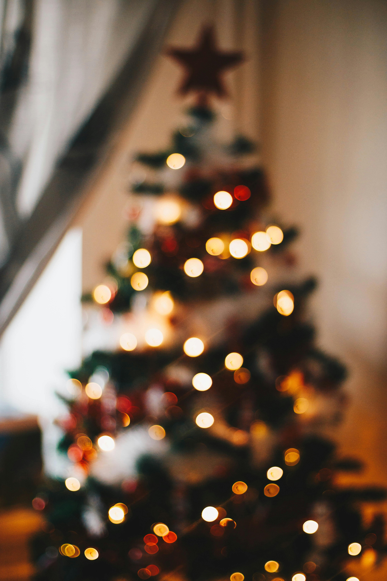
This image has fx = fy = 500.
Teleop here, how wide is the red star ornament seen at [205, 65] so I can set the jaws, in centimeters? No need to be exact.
Looks like 17 centimeters.
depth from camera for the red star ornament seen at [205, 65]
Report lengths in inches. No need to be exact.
Somewhere near 51 inches.
